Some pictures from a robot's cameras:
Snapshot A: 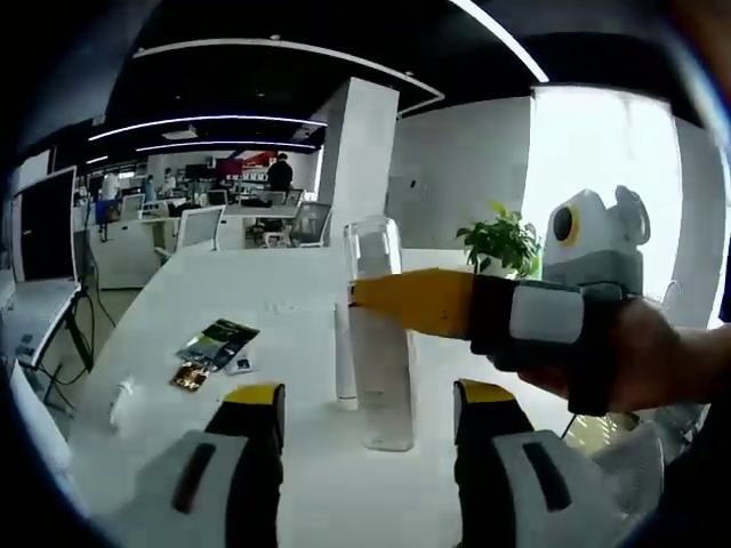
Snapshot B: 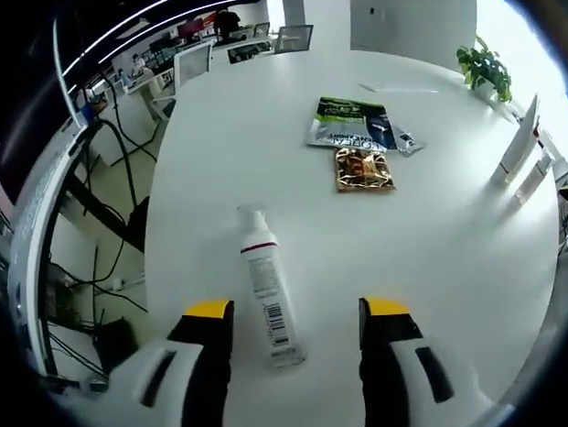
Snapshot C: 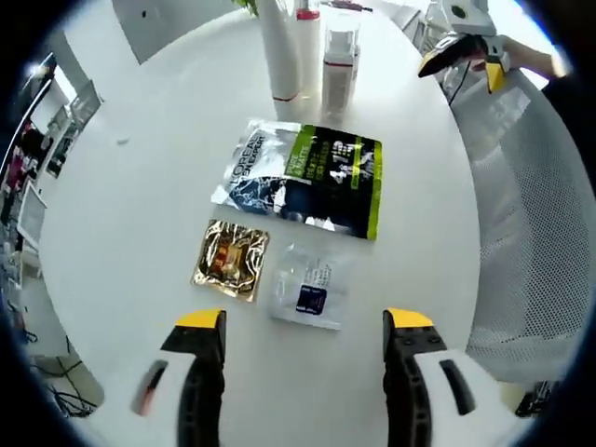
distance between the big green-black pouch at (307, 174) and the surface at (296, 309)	12.3 centimetres
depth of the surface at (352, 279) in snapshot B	13.7 centimetres
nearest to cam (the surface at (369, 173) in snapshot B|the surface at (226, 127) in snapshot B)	The surface at (369, 173) in snapshot B
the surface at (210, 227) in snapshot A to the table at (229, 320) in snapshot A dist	148.8 centimetres
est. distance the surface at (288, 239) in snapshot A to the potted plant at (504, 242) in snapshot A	199.1 centimetres
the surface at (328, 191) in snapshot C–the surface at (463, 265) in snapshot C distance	16.9 centimetres
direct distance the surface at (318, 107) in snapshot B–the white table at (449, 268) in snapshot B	29.0 centimetres
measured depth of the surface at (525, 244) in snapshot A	83.3 centimetres
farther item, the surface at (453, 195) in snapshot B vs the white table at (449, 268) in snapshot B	The surface at (453, 195) in snapshot B
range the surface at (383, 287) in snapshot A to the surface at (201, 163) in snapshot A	539.4 centimetres
